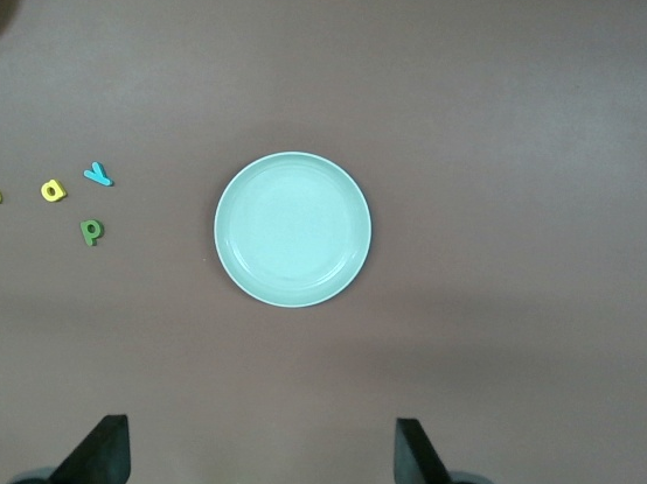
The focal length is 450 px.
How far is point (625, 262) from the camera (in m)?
0.605
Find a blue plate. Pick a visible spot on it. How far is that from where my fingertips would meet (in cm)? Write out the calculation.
Where the fingertips would meet: at (266, 428), depth ~ 16.4 cm
Blue plate: at (291, 216), depth ~ 58.7 cm
Forward = object depth - fingertip depth = 58.7 - 16.4 = 42.3 cm
Right of the fingertips ~ 0.5 cm
Down from the fingertips ~ -12.2 cm
Distance = sqrt(forward**2 + right**2 + down**2) = sqrt(42.3**2 + 0.5**2 + (-12.2)**2) = 44.0 cm
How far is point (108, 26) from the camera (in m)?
0.542
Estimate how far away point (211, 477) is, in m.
0.671
